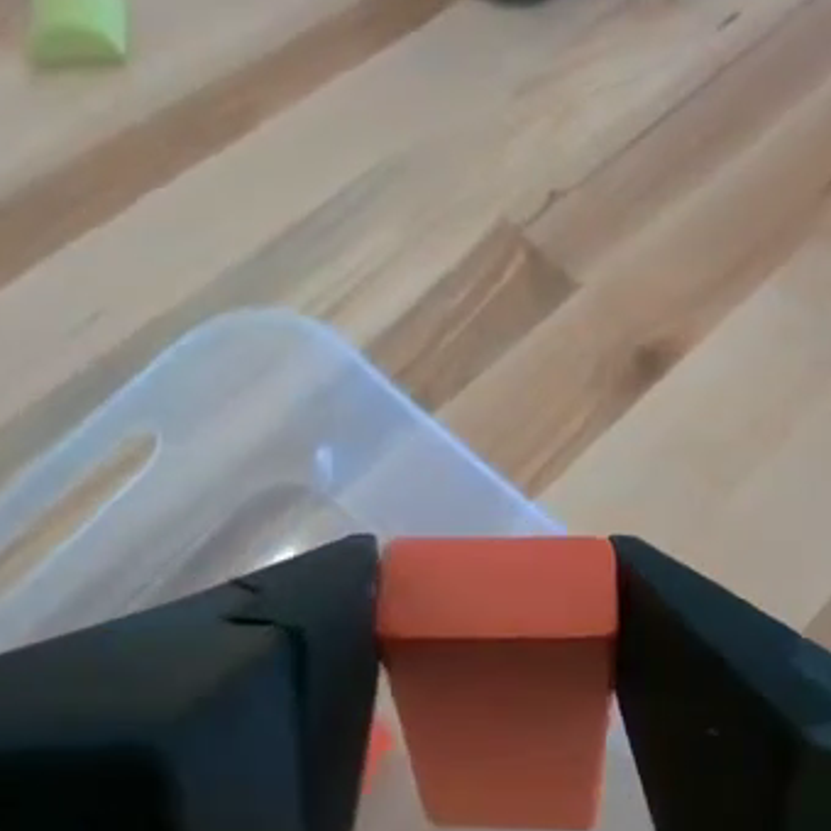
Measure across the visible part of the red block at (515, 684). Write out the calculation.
Physical span ≈ 2.7 cm
Opposite edges: (392, 684), (612, 684)
Span in pixels = 612 - 392 = 220 px
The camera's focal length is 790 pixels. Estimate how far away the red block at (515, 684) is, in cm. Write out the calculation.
Distance = focal length × physical span / span in pixels = 790 × 2.7 / 220 = 9.7 cm
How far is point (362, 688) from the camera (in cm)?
8.6
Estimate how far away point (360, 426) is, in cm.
25.6
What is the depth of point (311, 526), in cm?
24.3
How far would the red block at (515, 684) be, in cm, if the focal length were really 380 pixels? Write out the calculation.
Distance = focal length × physical span / span in pixels = 380 × 2.7 / 220 = 4.7 cm
